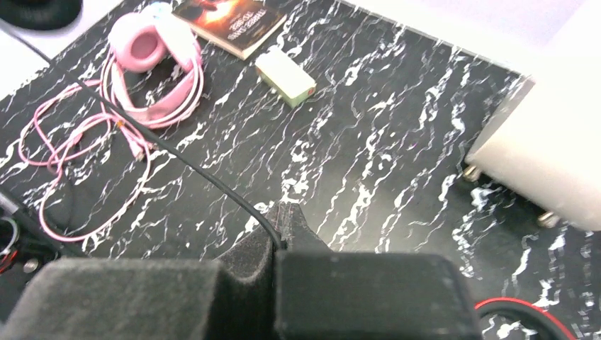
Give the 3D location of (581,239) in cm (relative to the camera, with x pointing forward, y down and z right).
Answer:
(46.4, 10.1, 42.8)

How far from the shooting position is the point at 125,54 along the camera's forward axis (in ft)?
1.82

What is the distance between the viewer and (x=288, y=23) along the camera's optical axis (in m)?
0.67

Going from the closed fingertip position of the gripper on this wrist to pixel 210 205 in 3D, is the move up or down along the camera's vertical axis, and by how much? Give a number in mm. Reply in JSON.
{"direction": "down", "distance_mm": 36}

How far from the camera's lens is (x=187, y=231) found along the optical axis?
1.602 ft

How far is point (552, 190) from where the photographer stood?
36.8cm

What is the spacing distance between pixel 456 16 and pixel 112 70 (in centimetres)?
67.4

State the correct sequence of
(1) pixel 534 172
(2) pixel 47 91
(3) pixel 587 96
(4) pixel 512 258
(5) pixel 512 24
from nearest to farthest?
(3) pixel 587 96 → (1) pixel 534 172 → (4) pixel 512 258 → (5) pixel 512 24 → (2) pixel 47 91

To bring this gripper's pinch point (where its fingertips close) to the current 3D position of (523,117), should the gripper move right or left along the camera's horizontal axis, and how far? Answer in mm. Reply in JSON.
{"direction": "right", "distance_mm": 252}

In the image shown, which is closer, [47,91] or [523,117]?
[523,117]

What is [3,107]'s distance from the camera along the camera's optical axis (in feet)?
1.97

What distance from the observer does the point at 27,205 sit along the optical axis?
0.52 metres

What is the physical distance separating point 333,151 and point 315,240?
448 millimetres

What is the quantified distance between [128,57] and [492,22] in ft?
2.26

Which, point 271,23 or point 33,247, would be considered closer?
point 33,247

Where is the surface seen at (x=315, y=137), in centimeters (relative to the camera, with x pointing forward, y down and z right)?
(55.0, -6.5, 2.6)

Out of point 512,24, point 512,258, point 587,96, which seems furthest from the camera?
point 512,24

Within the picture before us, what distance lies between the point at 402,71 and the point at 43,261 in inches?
27.59

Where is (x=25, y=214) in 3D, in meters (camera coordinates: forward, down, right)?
(0.512, 0.070, -0.464)

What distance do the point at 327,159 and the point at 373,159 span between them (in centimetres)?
8.0

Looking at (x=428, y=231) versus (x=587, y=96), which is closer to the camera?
(x=587, y=96)

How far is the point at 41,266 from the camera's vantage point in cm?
46.8

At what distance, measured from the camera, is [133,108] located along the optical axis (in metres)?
0.53

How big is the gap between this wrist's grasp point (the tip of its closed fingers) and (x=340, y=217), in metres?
0.35

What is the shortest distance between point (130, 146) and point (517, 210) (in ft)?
2.19

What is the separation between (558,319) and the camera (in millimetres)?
421

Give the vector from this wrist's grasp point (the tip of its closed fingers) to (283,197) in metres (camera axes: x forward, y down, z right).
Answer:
(0.357, 0.023, -0.020)
